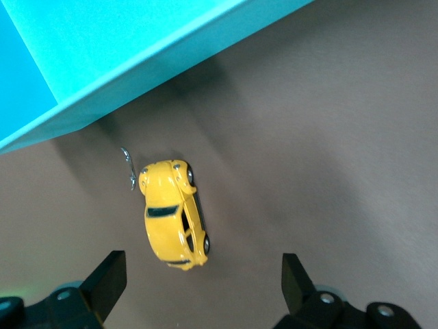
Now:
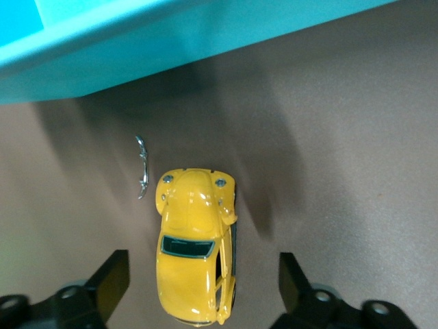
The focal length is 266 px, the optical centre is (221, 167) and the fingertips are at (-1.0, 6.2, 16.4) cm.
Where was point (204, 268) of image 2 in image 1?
[174, 222]
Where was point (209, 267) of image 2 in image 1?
[177, 221]
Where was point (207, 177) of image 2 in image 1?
[168, 165]
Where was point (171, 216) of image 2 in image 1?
[150, 194]
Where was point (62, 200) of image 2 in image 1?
[82, 204]
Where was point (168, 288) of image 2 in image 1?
[155, 240]
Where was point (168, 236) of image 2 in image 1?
[150, 207]
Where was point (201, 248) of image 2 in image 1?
[171, 210]
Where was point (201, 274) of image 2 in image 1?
[173, 226]
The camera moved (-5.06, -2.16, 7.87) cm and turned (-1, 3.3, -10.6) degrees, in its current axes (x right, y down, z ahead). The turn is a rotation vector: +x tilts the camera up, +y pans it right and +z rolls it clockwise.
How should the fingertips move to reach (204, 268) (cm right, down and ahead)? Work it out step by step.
Match in image 1: (174, 222)
Lens distortion: small
With the camera's turn undone = (174, 222) rotated by (1, -3.3, 10.6) degrees = (149, 207)
Parallax in y = 207 - 268 = -61 px
Pixels from centre = 207 - 167 = 40 px
Depth = (focal length * move down - pixels from centre * move ahead) / parallax = (266 * (-2.16) - 40 * 7.87) / (-61) = (-574.56 - 314.8) / (-61) = -889.36 / (-61) = 14.6 cm
Right of the camera = (x - centre x) * depth / focal length = (204 - 221) * 14.6 / 266 = -0.9 cm
Down from the camera = (y - centre y) * depth / focal length = (268 - 167) * 14.6 / 266 = 5.5 cm
From the fingertips = (right, down, depth) - fingertips = (-0.9, 5.5, 14.6) - (-1.0, 6.2, 16.4) = (0.1, -0.7, -1.8) cm
Is that point where the fingertips would close? yes
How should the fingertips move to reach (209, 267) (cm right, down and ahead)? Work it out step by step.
Match in image 1: (177, 221)
Lens distortion: small
With the camera's turn undone = (177, 221) rotated by (1, -3.3, 10.6) degrees = (152, 206)
Parallax in y = 206 - 267 = -61 px
Pixels from centre = 206 - 167 = 39 px
Depth = (focal length * move down - pixels from centre * move ahead) / parallax = (266 * (-2.16) - 39 * 7.87) / (-61) = (-574.56 - 306.93) / (-61) = -881.49 / (-61) = 14.5 cm
Right of the camera = (x - centre x) * depth / focal length = (209 - 221) * 14.5 / 266 = -0.7 cm
Down from the camera = (y - centre y) * depth / focal length = (267 - 167) * 14.5 / 266 = 5.5 cm
From the fingertips = (right, down, depth) - fingertips = (-0.7, 5.5, 14.5) - (-1.0, 6.2, 16.4) = (0.3, -0.7, -1.9) cm
Is that point where the fingertips would close? yes
